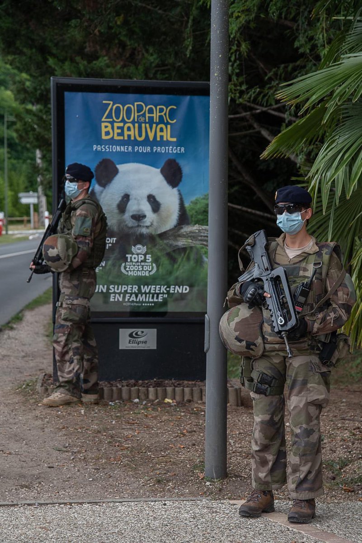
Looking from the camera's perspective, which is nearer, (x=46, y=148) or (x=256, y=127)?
(x=256, y=127)

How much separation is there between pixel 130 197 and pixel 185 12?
314cm

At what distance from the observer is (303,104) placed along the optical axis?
25.2 ft

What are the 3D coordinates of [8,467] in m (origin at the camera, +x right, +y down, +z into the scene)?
(-1.15, 1.31, 5.11)

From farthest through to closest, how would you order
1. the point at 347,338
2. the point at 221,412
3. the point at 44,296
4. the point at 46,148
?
the point at 44,296 → the point at 46,148 → the point at 221,412 → the point at 347,338

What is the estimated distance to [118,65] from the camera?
35.3 ft

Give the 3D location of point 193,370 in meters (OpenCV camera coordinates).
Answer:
(0.12, 0.96, 7.43)

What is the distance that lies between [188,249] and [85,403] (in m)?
1.78

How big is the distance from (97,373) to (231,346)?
3.02m

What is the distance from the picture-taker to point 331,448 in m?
5.74

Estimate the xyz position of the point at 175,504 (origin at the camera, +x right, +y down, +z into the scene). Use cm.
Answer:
(-3, 128, 423)

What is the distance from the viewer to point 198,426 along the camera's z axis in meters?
6.28

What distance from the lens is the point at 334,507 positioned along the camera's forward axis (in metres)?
4.29

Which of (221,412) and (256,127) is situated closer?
(221,412)

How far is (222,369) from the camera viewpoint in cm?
477

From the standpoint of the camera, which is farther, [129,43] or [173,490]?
[129,43]

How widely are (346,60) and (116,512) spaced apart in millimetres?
3114

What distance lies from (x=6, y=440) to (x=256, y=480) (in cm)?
242

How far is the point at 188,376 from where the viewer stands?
24.4 feet

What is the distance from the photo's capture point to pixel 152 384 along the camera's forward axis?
7.33 metres

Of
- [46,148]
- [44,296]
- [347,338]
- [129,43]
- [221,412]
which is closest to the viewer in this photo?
[347,338]

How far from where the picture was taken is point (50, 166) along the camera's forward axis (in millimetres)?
12562

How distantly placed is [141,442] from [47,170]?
7.79 m
